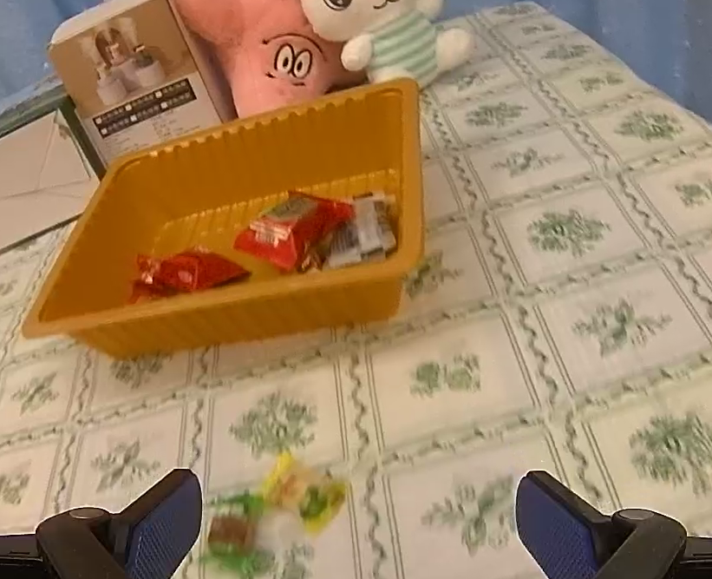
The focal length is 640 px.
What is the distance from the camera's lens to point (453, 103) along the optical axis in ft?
1.858

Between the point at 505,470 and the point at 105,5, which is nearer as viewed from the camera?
the point at 505,470

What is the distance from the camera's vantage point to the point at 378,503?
29.4cm

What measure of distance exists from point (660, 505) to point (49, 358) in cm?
43.5

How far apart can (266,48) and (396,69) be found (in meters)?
0.127

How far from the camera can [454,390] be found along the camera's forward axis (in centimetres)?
33.1

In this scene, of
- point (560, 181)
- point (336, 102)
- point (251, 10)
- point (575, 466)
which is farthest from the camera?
point (251, 10)

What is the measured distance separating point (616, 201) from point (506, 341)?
5.32 inches

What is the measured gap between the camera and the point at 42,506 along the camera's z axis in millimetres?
357

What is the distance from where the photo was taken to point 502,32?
2.188ft

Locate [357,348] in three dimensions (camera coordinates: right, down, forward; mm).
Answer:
(1, 34, 376)

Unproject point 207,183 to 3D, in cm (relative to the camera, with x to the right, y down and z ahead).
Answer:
(-12.2, -8.8, 52.1)

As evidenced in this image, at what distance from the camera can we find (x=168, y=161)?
0.515 m

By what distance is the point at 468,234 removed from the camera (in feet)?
1.381

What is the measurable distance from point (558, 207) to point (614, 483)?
20.5 cm

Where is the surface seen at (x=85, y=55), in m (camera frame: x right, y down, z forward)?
(-0.258, -0.226, 0.557)

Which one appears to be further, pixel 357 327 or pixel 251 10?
pixel 251 10

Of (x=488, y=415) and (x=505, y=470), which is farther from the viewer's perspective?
(x=488, y=415)

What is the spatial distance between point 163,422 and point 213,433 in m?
0.041

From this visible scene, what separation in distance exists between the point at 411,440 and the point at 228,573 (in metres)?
0.112

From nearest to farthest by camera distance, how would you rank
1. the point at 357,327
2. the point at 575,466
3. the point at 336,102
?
the point at 575,466
the point at 357,327
the point at 336,102

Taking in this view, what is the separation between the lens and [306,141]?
493 mm

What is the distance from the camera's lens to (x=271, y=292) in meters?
0.340
